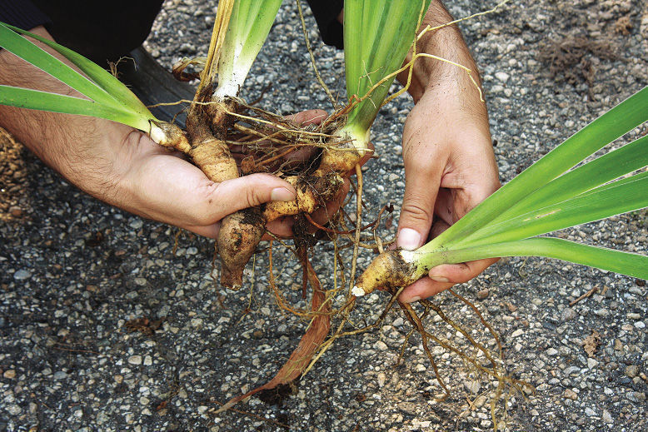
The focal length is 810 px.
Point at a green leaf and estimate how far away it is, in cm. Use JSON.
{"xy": [550, 252], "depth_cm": 41.1}
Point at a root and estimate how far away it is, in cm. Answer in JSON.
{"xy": [238, 244], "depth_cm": 46.7}
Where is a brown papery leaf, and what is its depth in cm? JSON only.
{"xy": [303, 345], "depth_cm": 50.0}
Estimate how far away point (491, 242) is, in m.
0.431
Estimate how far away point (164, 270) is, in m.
0.574
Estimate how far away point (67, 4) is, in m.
0.565
